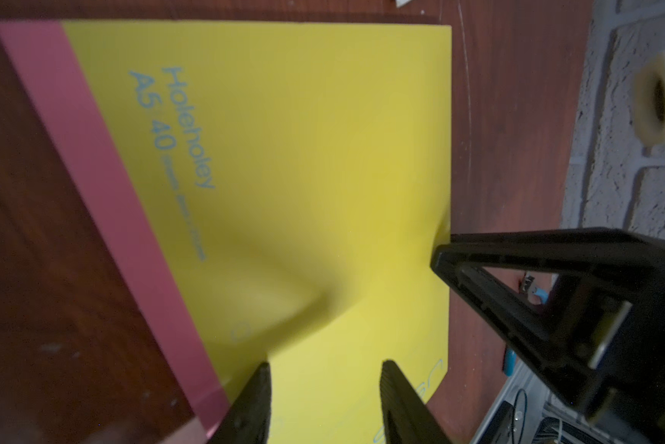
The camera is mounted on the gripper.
(1) The yellow notebook at 252,145 — how much sideways and how much up or down to line up? Use inches.
Solution: 1.0 inches to the left, 2.8 inches up
(2) Compute the distance along the gripper's forward axis from the finger tips to the yellow notebook at 252,145. Use inches.
Solution: 0.8 inches
